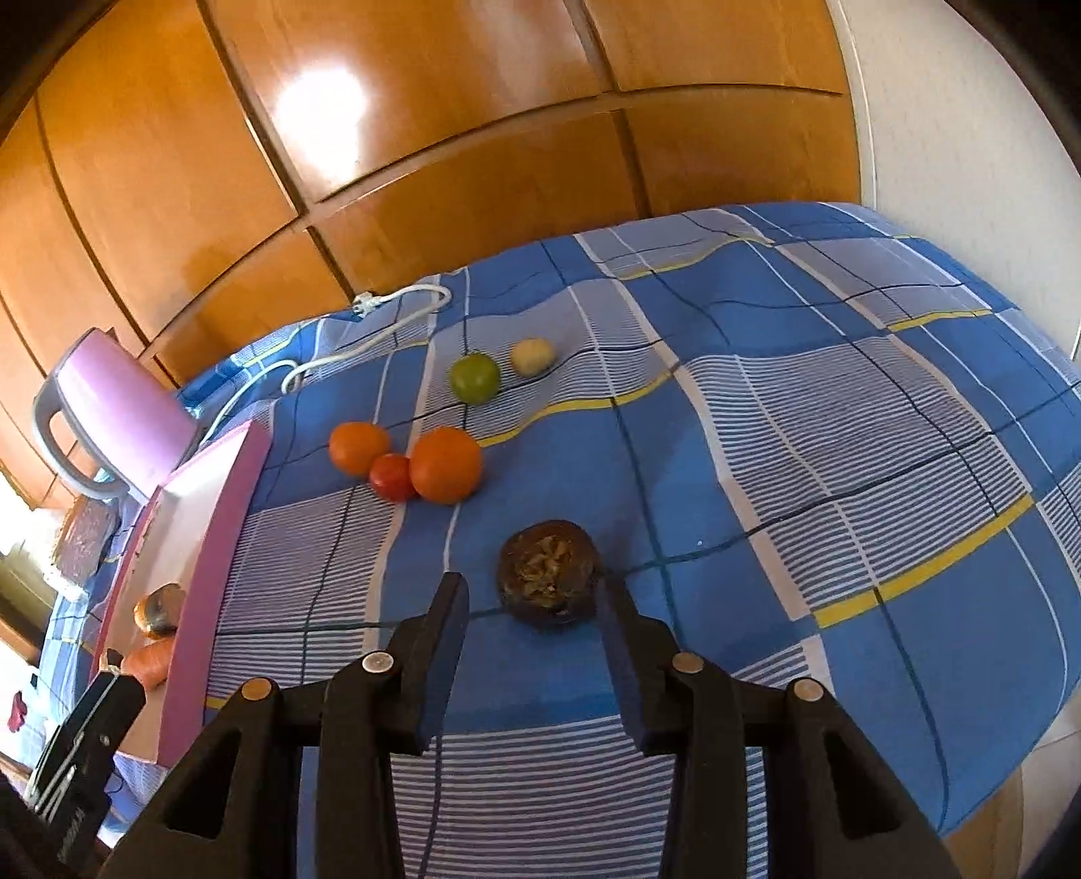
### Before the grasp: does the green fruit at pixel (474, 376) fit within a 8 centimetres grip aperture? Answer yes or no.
yes

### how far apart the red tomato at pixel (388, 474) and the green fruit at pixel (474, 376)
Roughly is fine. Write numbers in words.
eight centimetres

